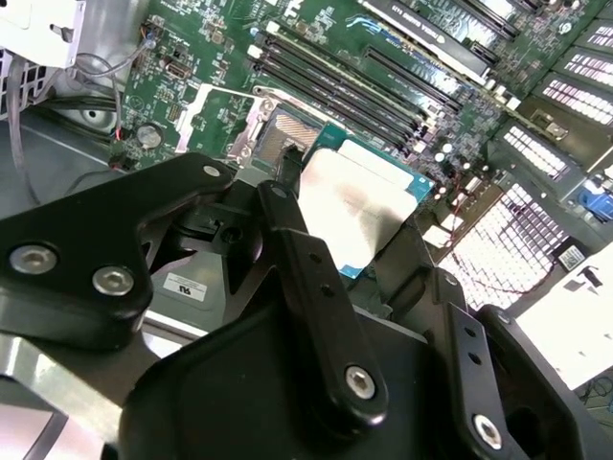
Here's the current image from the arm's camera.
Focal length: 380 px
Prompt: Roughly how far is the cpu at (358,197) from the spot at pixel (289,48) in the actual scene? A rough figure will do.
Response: around 7 inches

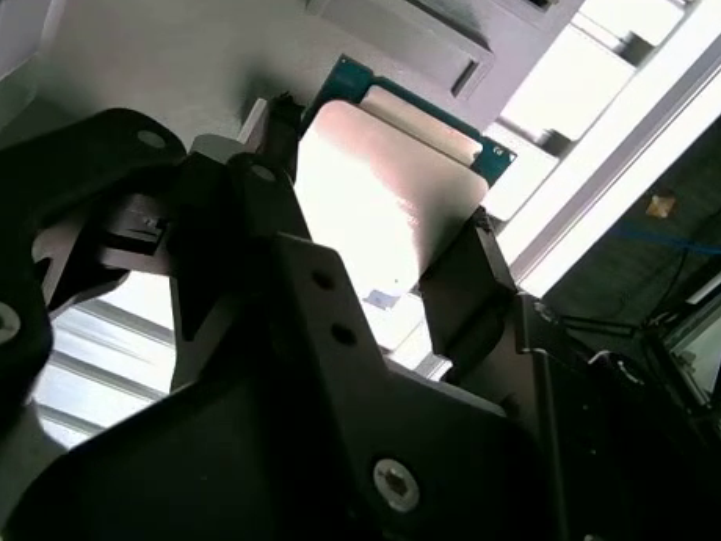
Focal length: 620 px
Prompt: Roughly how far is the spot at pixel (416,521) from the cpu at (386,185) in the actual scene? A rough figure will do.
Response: around 3 inches

